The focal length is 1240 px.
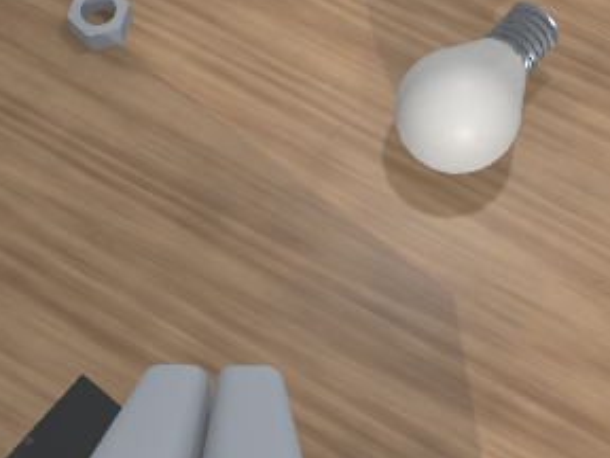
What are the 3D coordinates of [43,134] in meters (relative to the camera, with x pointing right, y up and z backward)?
(-0.119, 0.043, -0.564)

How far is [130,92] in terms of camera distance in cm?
57.2

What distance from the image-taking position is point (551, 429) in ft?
1.681

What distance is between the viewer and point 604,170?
1.824 feet

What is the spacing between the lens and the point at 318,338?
20.76 inches

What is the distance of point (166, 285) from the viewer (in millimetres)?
537

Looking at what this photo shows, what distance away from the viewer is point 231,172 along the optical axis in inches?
21.90

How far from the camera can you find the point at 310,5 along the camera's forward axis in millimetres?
589

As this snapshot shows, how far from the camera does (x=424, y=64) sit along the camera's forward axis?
524mm

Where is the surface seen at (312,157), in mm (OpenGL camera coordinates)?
(3, 32, -559)
